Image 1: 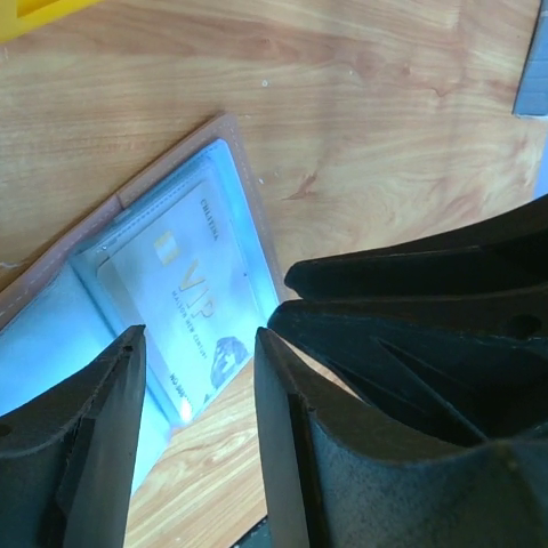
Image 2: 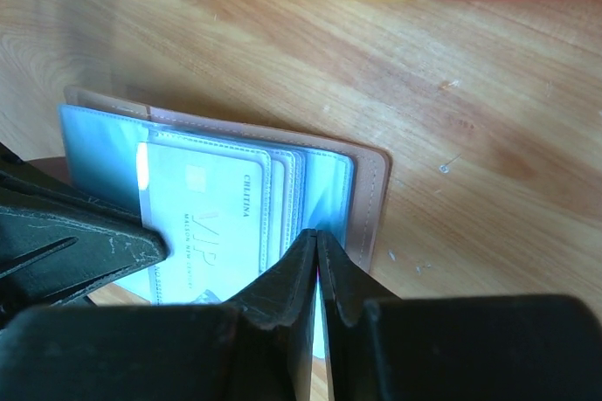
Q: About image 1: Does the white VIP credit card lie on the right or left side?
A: left
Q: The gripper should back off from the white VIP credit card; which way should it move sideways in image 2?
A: right
